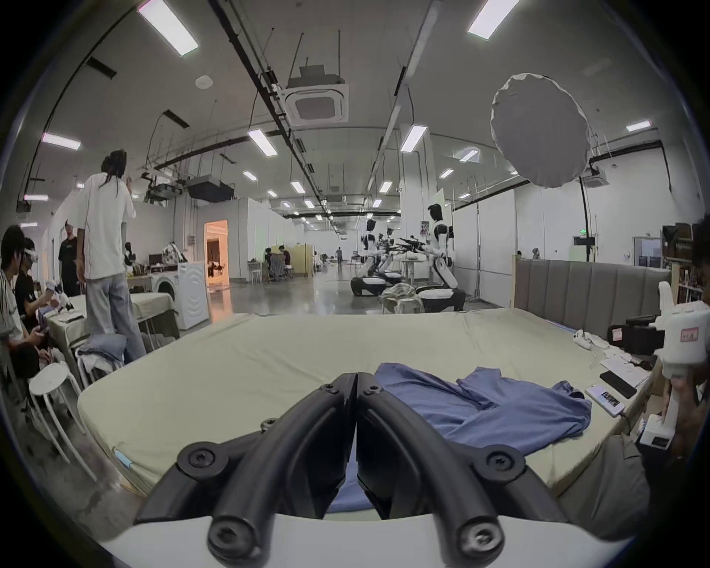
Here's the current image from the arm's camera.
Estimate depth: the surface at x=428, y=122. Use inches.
The surface at x=428, y=122 sits 194.9in from the camera.
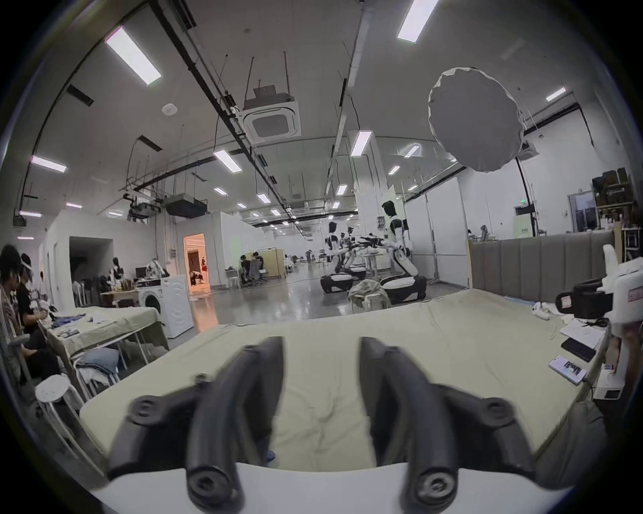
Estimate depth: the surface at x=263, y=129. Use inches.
The surface at x=263, y=129 sits 111.9in from the camera.
